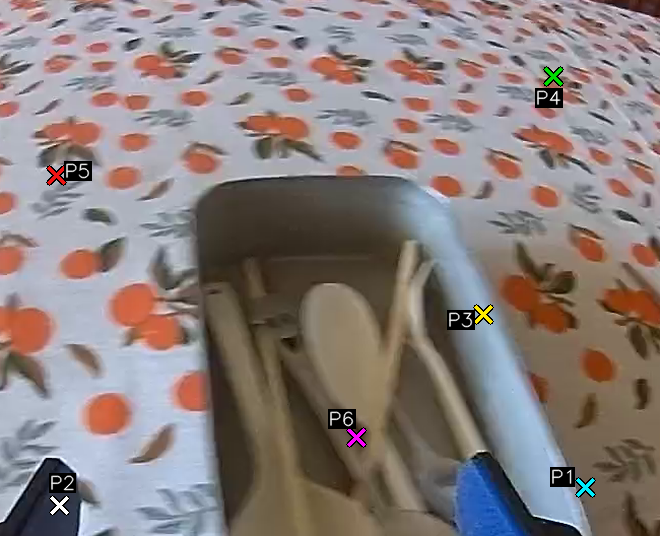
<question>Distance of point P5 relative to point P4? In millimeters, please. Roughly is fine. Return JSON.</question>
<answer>{"answer_mm": 441}</answer>
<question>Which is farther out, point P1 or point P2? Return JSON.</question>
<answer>{"answer": "point P1"}</answer>
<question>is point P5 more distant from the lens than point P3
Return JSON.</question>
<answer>{"answer": true}</answer>
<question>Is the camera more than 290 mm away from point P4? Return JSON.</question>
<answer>{"answer": true}</answer>
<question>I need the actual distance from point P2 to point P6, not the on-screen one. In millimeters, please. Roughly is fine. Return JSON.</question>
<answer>{"answer_mm": 175}</answer>
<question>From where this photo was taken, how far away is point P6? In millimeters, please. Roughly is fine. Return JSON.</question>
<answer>{"answer_mm": 260}</answer>
